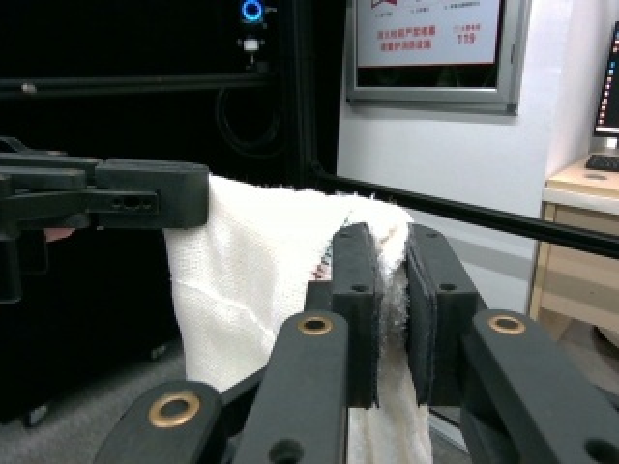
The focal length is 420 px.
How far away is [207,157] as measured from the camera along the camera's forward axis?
1.363 m

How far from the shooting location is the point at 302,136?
4.483 feet

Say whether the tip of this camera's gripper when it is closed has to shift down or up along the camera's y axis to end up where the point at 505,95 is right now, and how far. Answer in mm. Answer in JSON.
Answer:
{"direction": "up", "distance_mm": 383}

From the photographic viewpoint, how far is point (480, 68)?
114.4cm

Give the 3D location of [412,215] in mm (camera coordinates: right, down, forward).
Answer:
(371, -59, 1474)

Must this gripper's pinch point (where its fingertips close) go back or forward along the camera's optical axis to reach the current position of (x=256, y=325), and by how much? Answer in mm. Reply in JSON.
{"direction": "forward", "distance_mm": 59}

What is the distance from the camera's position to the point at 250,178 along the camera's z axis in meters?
1.488

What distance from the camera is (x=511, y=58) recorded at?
1.074 metres

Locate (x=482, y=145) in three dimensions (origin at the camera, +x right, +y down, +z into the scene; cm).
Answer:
(51.9, -25.8, 121.4)

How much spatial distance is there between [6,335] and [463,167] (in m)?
1.424

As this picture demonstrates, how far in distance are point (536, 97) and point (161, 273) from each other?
1.318 m

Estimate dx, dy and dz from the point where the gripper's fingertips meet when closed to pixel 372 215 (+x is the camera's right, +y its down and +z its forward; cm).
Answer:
(-0.2, -1.1, 0.3)

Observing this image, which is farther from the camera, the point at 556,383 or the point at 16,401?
the point at 16,401

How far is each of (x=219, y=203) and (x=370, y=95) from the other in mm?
1359

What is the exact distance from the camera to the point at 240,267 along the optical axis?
17.3 centimetres

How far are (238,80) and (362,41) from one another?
0.454 metres

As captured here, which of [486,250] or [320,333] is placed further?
[486,250]

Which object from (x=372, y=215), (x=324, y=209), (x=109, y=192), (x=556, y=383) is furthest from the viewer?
(x=109, y=192)

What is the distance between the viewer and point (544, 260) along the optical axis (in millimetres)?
1211

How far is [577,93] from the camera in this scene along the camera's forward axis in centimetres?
114.2

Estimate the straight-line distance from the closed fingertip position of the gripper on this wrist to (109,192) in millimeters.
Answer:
105

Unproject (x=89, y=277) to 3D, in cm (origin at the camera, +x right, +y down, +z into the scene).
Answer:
(-67.8, 14.1, 136.9)

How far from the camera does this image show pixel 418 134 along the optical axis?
135.9 cm

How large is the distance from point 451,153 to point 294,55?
1.865 feet

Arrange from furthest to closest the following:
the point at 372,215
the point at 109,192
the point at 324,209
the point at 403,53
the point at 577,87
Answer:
1. the point at 403,53
2. the point at 577,87
3. the point at 109,192
4. the point at 324,209
5. the point at 372,215

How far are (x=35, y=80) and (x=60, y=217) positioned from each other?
990 mm
